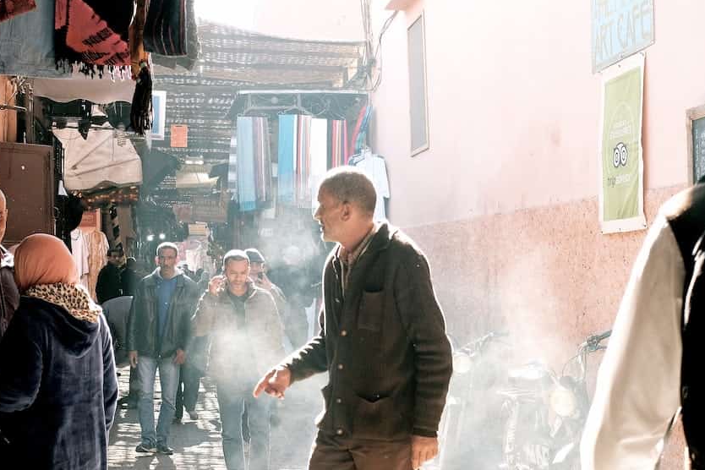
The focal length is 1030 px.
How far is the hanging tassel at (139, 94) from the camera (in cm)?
493.0
